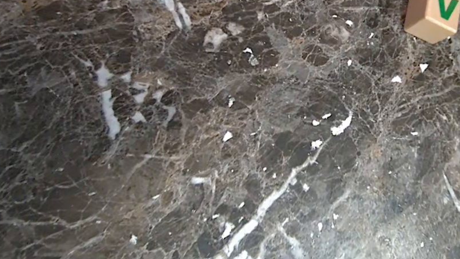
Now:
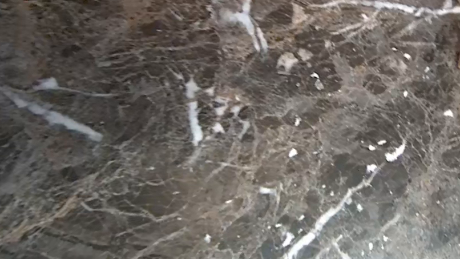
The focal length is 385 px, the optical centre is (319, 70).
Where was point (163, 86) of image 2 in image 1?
[68, 75]
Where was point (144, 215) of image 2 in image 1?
[54, 222]
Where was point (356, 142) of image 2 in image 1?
[299, 118]
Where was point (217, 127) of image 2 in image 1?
[137, 117]
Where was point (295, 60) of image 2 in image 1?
[225, 36]
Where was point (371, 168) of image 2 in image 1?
[316, 145]
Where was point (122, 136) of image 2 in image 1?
[21, 136]
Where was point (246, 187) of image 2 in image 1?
[176, 179]
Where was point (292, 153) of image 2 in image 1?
[227, 137]
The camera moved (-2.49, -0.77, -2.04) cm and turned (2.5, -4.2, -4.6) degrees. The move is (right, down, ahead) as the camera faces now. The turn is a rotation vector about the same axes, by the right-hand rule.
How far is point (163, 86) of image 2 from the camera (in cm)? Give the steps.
In image 1: (68, 75)
Lens distortion: small
Corrected for the turn = (68, 75) rotated by (-2.5, 4.2, 4.6) degrees = (106, 73)
Shift in x = 106 − 163 = -57 px
Pixels from centre = 106 − 319 = -213 px
Depth = (focal length × move right − pixels from centre × move ahead) / shift = (385 × (-2.49) − (-213) × (-2.04)) / (-57) = (-958.65 − 434.52) / (-57) = -1393.17 / (-57) = 24.4 cm
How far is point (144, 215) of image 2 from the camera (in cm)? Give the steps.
In image 1: (54, 222)
Lens distortion: small, but non-square pixels can throw off triangulation
Depth ≈ 22.5 cm
